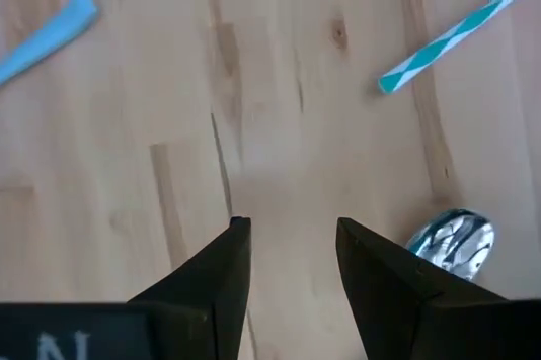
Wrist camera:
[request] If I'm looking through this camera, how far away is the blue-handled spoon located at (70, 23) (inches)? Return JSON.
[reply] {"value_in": 8.2}
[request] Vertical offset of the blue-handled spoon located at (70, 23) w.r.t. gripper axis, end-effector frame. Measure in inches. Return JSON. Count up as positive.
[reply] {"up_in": 3.0}
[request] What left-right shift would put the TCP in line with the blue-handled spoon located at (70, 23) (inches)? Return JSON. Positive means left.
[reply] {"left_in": 5.4}
